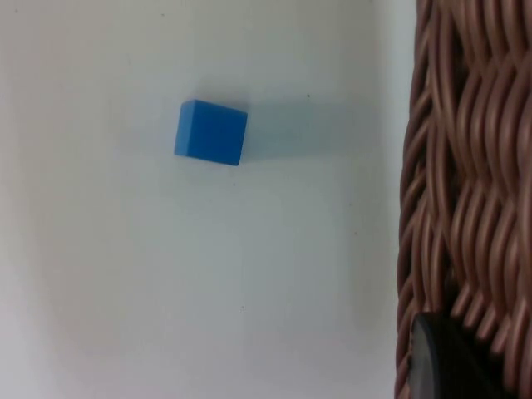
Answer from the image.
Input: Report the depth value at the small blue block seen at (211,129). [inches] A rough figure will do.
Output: About 10 inches from the camera.
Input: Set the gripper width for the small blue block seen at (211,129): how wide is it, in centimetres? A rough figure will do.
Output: Probably around 4 centimetres.
